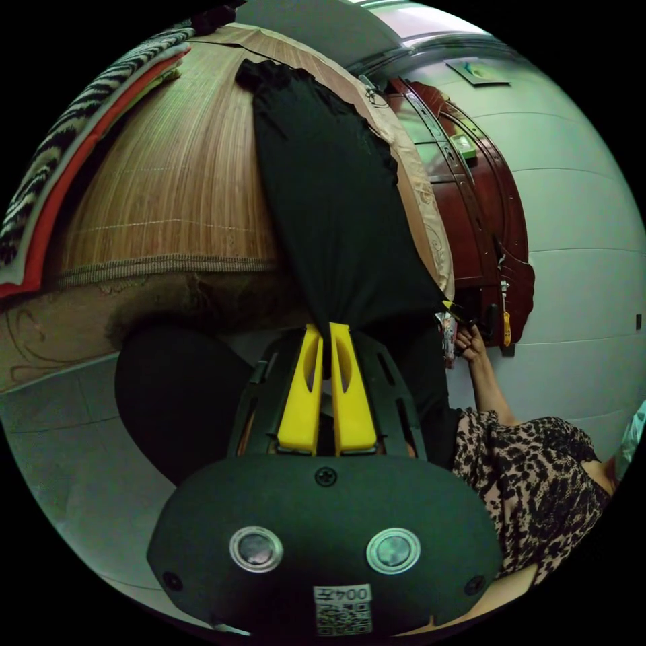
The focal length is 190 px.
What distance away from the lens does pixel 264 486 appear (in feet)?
0.137

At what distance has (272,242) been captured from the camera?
0.211 m

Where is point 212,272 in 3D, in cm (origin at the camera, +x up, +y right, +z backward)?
(5.6, -11.4, -16.4)

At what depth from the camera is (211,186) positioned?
153mm

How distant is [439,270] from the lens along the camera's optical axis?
2.708ft

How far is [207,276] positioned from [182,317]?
57 millimetres

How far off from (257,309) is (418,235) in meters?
0.738

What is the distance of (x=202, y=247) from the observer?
15.1 centimetres

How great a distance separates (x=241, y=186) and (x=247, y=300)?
0.480 ft

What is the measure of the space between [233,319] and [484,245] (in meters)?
1.263

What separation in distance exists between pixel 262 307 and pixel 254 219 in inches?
4.44

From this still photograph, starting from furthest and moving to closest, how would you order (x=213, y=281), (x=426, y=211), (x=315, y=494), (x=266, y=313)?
(x=426, y=211)
(x=266, y=313)
(x=213, y=281)
(x=315, y=494)

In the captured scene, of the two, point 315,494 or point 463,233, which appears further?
point 463,233

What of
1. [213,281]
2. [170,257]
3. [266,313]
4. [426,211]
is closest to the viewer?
[170,257]

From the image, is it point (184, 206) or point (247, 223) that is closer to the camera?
point (184, 206)

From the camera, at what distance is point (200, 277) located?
158 mm

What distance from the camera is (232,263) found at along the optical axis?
176 millimetres

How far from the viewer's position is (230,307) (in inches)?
8.19

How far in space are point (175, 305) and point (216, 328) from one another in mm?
72

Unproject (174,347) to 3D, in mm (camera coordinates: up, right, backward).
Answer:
(-17, -142, -142)

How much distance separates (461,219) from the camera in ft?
2.712

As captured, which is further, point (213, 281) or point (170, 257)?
point (213, 281)

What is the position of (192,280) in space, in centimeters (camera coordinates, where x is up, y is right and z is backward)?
(4.7, -13.1, -15.4)
